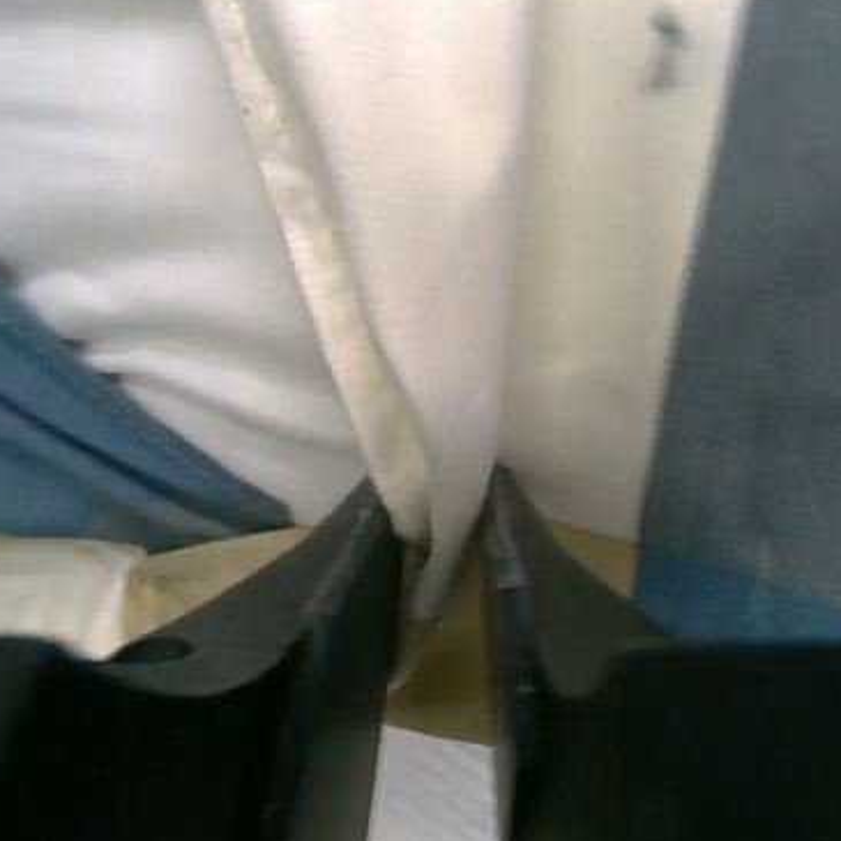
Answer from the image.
Forward gap along the tool axis between gripper tips and the pillowcase @ (x=436, y=169), in centimetres? Digits only.
Answer: 1.8
